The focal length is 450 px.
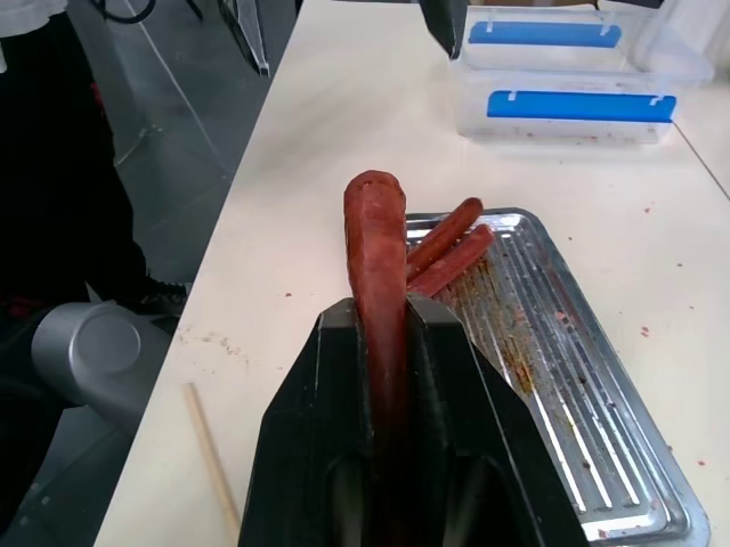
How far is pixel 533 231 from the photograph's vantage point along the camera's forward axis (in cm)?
29.6

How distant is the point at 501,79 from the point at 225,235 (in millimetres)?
243

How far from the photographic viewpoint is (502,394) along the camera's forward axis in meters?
0.065

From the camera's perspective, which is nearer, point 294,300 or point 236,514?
point 236,514

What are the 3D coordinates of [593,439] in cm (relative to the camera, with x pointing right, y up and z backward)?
(11.0, -7.8, -20.9)

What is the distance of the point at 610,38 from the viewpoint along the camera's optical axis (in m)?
0.451

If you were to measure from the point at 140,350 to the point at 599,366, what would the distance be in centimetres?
35.7

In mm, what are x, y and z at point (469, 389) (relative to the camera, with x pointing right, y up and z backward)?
(16, -17, -64)

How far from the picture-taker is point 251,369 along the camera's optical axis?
24.8cm

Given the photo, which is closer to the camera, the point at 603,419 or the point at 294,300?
the point at 603,419

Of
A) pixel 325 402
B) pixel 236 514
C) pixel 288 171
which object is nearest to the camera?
pixel 325 402

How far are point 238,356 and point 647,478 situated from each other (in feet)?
0.683

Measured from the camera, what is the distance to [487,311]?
10.18 inches

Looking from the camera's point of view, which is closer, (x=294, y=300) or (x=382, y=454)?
(x=382, y=454)

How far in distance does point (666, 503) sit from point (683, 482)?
0.044ft

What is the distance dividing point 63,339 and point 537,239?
14.59 inches

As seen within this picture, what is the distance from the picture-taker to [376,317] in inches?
3.24

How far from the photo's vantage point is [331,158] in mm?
377

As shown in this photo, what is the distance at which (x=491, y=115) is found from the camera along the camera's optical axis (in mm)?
369

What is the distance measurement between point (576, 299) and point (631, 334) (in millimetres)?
38

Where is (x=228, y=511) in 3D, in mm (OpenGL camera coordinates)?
(-58, -107, -201)

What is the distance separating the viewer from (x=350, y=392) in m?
0.063

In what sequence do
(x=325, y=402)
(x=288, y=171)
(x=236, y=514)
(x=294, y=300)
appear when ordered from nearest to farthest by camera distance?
(x=325, y=402)
(x=236, y=514)
(x=294, y=300)
(x=288, y=171)
